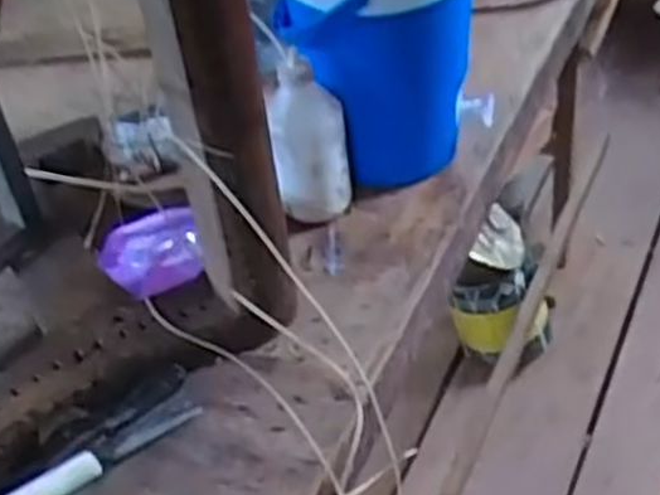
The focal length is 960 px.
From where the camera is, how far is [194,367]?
78.2 cm

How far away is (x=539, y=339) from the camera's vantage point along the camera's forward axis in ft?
4.989

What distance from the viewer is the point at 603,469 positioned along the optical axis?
1.433 meters

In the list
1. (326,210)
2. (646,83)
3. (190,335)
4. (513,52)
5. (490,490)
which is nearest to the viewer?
(190,335)

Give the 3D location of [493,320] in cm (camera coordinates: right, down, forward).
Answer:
(24.9, 11.1, 145.4)

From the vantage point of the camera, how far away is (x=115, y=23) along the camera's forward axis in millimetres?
1114

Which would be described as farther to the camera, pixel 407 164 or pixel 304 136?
pixel 407 164

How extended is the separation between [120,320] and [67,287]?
60 millimetres

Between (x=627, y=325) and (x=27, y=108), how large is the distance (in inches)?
40.11

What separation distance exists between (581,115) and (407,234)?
0.984m

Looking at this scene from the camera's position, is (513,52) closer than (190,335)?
No

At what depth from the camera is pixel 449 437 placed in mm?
1499

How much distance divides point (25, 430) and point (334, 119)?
369 millimetres

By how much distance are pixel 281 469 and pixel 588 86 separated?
1266 mm

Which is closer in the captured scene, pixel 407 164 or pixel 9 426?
pixel 9 426

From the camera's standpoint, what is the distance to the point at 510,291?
145.8 cm

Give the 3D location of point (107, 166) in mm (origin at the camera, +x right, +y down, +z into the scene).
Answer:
(-233, -84, 1013)

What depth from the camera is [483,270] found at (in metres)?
1.439

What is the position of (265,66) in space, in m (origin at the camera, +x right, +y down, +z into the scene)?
(-0.072, -0.201, 1.071)

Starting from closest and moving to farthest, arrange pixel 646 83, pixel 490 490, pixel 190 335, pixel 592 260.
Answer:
pixel 190 335, pixel 490 490, pixel 592 260, pixel 646 83

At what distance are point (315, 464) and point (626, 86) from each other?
1.371m

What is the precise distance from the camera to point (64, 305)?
80.5 centimetres

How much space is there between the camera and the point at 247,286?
29.80 inches
